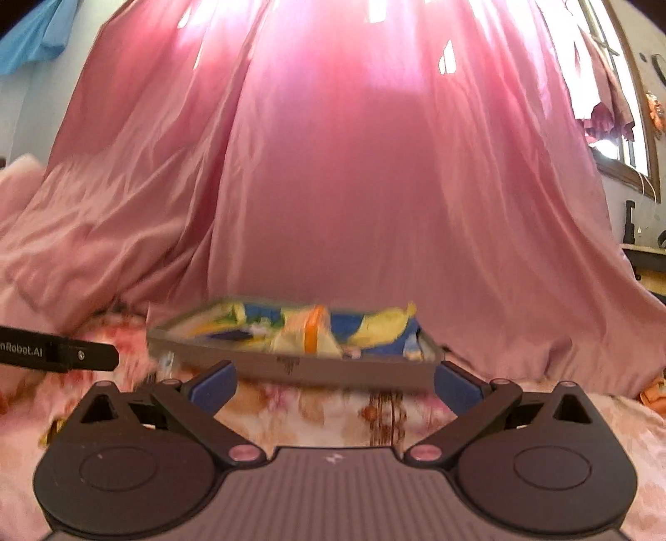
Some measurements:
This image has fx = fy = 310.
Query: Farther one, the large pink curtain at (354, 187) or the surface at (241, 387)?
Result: the large pink curtain at (354, 187)
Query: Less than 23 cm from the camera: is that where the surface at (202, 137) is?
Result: nope
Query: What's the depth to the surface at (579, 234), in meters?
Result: roughly 0.430 m
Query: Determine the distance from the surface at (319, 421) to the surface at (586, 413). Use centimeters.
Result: roughly 28.3 cm
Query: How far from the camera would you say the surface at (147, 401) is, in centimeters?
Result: roughly 7.3 cm
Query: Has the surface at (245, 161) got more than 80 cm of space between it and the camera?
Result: nope
